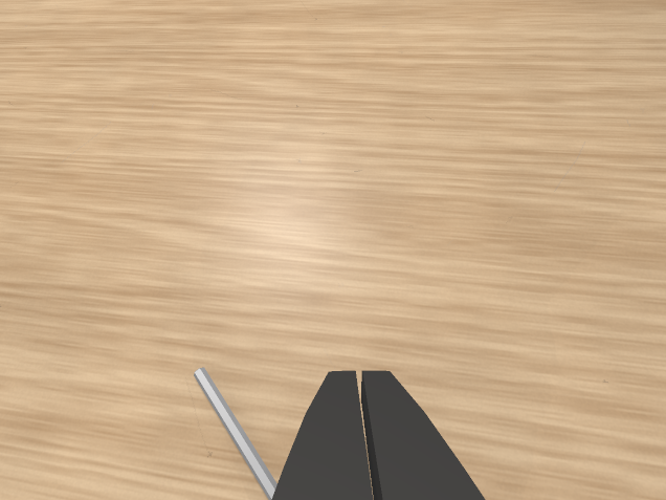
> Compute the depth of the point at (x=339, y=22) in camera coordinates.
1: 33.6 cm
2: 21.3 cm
2
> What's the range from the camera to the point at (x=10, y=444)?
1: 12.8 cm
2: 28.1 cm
1
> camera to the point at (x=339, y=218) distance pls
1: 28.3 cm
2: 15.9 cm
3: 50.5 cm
2
